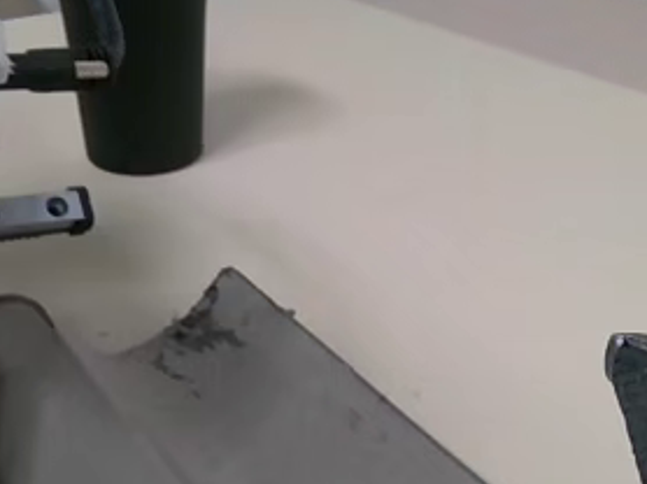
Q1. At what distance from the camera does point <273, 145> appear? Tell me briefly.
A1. Roughly 48.2 cm from the viewpoint.

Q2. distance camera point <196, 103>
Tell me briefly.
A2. Looks like 45.6 cm.

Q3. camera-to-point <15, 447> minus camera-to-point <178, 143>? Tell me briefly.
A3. Around -22.5 cm, I think.

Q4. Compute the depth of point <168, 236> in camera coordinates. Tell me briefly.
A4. 38.9 cm.

